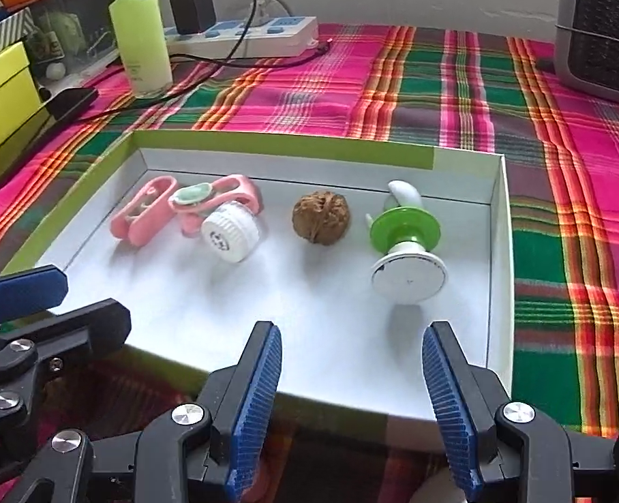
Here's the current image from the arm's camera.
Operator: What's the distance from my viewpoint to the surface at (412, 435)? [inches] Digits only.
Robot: 5.1
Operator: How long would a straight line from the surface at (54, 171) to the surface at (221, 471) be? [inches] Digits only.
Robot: 13.7
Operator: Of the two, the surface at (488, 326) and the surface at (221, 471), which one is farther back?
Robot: surface at (488, 326)
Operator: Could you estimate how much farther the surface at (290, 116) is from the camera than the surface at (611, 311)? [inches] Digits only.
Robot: 6.2
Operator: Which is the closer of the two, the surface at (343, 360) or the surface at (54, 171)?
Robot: surface at (343, 360)
